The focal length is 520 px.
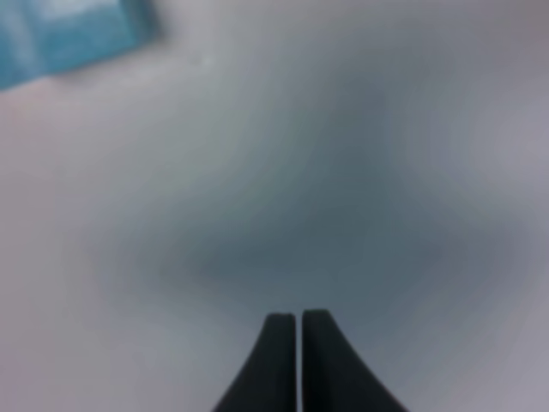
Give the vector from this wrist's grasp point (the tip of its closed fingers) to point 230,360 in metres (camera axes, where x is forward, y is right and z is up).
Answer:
(0.094, -0.021, -0.033)

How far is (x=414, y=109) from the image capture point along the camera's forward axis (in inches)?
7.44

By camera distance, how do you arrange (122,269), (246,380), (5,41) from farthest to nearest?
(122,269)
(5,41)
(246,380)

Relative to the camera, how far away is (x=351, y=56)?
0.18 meters

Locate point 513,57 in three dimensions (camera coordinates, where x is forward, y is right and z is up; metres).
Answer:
(0.188, 0.084, 0.053)

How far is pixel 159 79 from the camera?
0.17 m

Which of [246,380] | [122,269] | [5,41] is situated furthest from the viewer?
[122,269]

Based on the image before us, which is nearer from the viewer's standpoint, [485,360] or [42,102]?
[42,102]

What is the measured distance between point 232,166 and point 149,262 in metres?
0.05

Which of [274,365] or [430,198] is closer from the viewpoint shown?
[274,365]

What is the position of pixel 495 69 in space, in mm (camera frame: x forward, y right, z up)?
(188, 78, 49)

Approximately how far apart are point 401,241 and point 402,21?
0.268ft

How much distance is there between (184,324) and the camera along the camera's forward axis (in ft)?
0.68

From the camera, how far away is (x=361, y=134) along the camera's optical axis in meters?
0.19

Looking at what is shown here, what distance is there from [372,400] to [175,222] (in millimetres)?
124

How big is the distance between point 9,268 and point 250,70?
0.362 feet

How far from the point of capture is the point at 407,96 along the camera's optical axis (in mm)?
187

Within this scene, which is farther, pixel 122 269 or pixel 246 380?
pixel 122 269

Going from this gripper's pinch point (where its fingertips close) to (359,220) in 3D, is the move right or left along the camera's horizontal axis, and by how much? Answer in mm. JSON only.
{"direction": "right", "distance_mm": 30}

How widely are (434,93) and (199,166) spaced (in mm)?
88

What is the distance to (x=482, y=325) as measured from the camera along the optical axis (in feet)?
0.75

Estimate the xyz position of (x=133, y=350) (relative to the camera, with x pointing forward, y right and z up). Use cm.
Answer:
(20.7, -5.6, -5.7)

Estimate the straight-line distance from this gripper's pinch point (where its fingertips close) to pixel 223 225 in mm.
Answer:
80

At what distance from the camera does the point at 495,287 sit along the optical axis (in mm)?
222

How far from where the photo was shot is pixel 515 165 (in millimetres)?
202

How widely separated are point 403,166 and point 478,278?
61 mm

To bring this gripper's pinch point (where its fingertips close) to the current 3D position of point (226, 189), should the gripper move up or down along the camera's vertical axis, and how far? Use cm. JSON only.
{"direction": "up", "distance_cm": 3.6}
